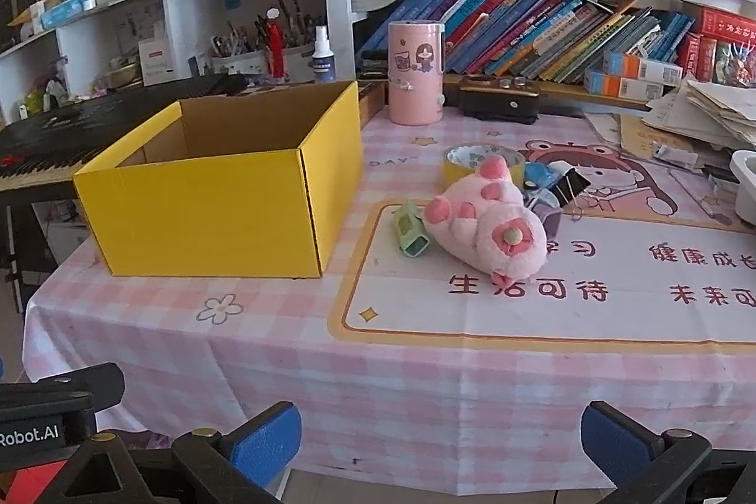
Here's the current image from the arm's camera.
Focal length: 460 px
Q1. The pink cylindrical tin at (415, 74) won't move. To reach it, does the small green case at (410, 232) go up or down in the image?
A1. up

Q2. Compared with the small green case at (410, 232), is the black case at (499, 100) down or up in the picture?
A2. up

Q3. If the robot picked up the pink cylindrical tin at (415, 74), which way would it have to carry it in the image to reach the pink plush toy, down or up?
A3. down

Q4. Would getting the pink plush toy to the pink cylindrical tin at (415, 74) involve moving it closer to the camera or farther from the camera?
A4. farther

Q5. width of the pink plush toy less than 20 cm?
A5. yes

